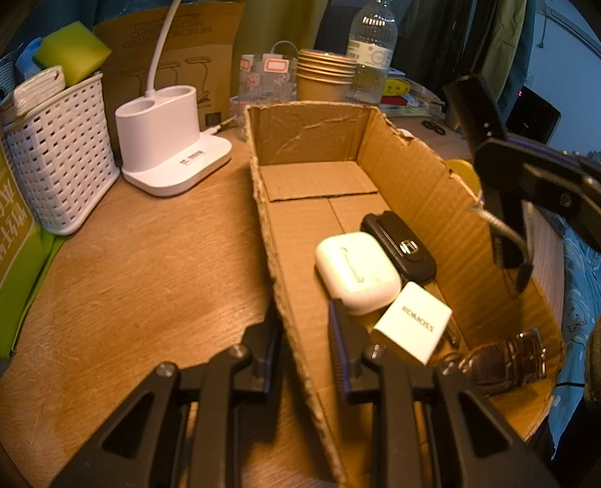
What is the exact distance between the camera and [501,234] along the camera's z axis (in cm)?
7.5

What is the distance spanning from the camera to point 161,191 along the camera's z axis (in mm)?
175

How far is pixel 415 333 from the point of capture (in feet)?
0.346

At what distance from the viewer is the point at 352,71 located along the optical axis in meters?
0.227

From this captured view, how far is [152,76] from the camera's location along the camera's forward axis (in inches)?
6.01

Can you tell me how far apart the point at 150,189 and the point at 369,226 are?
182mm

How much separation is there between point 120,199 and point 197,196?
79mm

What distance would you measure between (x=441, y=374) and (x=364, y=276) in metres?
0.071

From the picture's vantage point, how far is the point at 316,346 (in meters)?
0.121

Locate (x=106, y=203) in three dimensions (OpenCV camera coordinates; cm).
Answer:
(-17.9, -3.8, 16.6)

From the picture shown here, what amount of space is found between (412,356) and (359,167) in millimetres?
193

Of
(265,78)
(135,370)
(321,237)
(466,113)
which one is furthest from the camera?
(265,78)

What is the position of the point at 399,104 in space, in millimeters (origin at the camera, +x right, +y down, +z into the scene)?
(219, -312, 438)

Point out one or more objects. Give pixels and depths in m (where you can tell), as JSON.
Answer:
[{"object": "open cardboard box", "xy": [313, 131], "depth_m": 0.208}, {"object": "brown-strapped watch", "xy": [500, 364]}, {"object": "white charger block", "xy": [412, 322], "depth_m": 0.110}, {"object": "black car key", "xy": [398, 247], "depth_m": 0.151}, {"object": "white earbud case", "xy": [358, 270], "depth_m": 0.129}, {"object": "white basket", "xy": [57, 150]}]

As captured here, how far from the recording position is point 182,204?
17.8 centimetres

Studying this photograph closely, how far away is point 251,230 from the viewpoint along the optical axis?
0.556 ft

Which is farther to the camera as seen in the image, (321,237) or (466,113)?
(321,237)

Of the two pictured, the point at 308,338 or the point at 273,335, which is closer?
the point at 273,335
